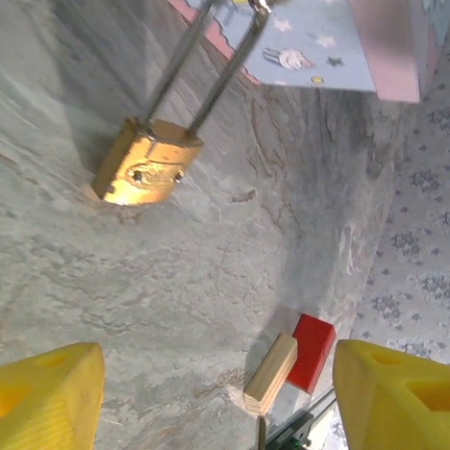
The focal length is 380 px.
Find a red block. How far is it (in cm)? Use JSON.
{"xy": [314, 335], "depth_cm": 33.7}
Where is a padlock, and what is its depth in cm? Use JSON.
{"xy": [150, 157], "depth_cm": 11.0}
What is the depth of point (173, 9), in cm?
12.9
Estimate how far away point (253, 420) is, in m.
0.311
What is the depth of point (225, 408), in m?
0.255
